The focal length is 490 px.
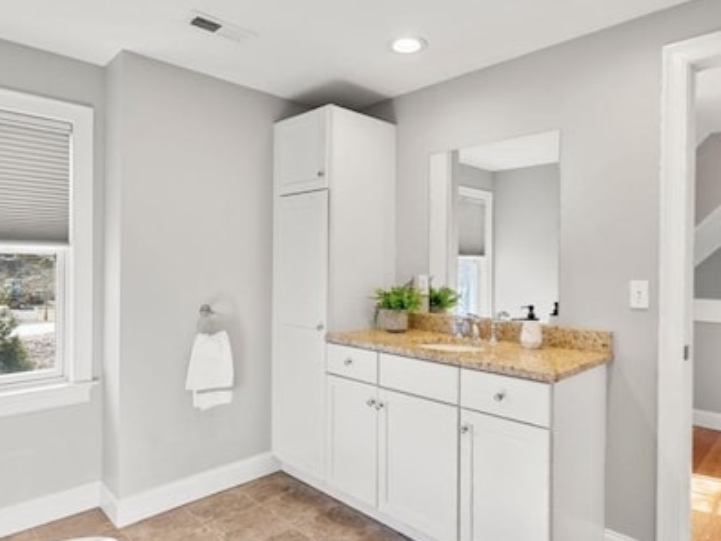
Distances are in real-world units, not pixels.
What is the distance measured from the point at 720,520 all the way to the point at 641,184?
5.79 feet

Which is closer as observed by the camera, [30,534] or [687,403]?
[687,403]

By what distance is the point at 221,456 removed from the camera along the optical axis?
2.88 m

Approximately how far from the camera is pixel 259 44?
2.35m

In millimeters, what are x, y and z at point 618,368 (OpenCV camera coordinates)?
(1103, 416, 2057)

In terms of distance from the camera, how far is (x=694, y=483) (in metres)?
2.80

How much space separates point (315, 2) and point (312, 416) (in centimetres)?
204

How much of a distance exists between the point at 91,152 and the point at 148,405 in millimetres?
1338

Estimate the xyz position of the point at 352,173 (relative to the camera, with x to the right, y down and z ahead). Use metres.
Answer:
(-0.04, -0.55, 2.77)

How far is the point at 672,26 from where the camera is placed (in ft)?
6.17

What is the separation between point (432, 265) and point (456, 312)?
11.9 inches

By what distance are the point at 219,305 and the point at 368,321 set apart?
86 cm

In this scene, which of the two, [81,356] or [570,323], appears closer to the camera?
[570,323]

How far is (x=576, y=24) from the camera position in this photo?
204 centimetres

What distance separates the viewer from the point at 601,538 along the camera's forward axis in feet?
6.85

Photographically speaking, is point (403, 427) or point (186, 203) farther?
point (186, 203)

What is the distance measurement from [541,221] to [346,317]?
1166 mm

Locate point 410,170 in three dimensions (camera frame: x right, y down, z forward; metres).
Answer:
(0.31, -0.60, 2.91)

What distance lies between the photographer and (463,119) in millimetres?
2633

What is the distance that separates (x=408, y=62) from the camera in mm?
2504

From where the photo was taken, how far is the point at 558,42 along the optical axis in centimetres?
221
